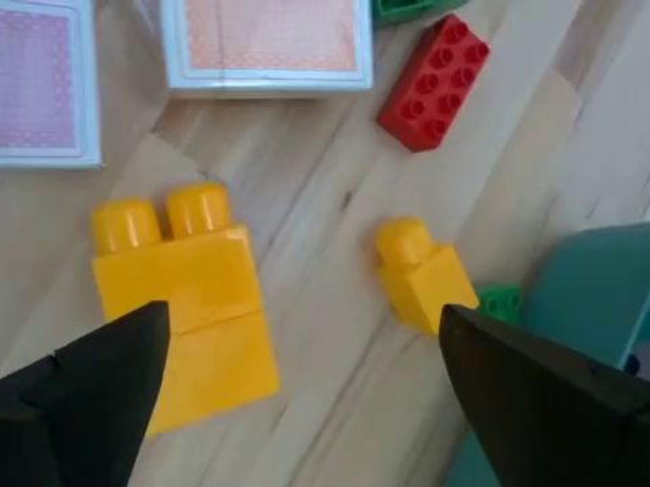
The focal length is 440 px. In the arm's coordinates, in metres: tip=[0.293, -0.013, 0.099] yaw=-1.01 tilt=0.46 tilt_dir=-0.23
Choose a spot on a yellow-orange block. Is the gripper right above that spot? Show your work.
Yellow-orange block: pixel (187, 305)
Where the gripper would land: (227, 282)
Gap right in the picture ≈ -0.016 m
Gap up in the picture ≈ -0.009 m
Picture right, in the arm's axes = (cos(yaw), sin(yaw)) = (cos(-1.01), sin(-1.01)) = (0.532, -0.847)
Picture up, in the arm's axes = (-sin(yaw), cos(yaw)) = (0.847, 0.532)
Move = gap right * picture right + gap up * picture up = -0.016 * (0.532, -0.847) + (-0.009) * (0.847, 0.532) = (-0.016, 0.009) m
Goal = tip + move = (0.293, -0.013) + (-0.016, 0.009) = (0.277, -0.004) m
Length of the move = sqrt((-0.016)^2 + 0.009^2) = 0.018 m
Lined up (within 0.02 m)? 0.018 < 0.02, so yes
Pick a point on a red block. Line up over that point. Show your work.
Red block: pixel (436, 81)
Where the gripper would land: (227, 282)
Gap right in the picture ≈ 0.111 m
Gap up in the picture ≈ 0.097 m
Picture right, in the arm's axes = (cos(yaw), sin(yaw)) = (cos(-1.01), sin(-1.01)) = (0.532, -0.847)
Picture up, in the arm's axes = (-sin(yaw), cos(yaw)) = (0.847, 0.532)
Move = gap right * picture right + gap up * picture up = 0.111 * (0.532, -0.847) + 0.097 * (0.847, 0.532) = (0.141, -0.042) m
Goal = tip + move = (0.293, -0.013) + (0.141, -0.042) = (0.434, -0.055) m
Length of the move = sqrt(0.141^2 + (-0.042)^2) = 0.147 m
Already lined up (within 0.02 m)? 0.147 >= 0.02, so no
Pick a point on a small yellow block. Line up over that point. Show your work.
Small yellow block: pixel (425, 276)
Where the gripper would land: (227, 282)
Gap right in the picture ≈ 0.100 m
Gap up in the picture ≈ -0.001 m
Picture right, in the arm's axes = (cos(yaw), sin(yaw)) = (cos(-1.01), sin(-1.01)) = (0.532, -0.847)
Picture up, in the arm's axes = (-sin(yaw), cos(yaw)) = (0.847, 0.532)
Move = gap right * picture right + gap up * picture up = 0.100 * (0.532, -0.847) + (-0.001) * (0.847, 0.532) = (0.052, -0.085) m
Goal = tip + move = (0.293, -0.013) + (0.052, -0.085) = (0.345, -0.098) m
Length of the move = sqrt(0.052^2 + (-0.085)^2) = 0.100 m
Already lined up (within 0.02 m)? 0.100 >= 0.02, so no
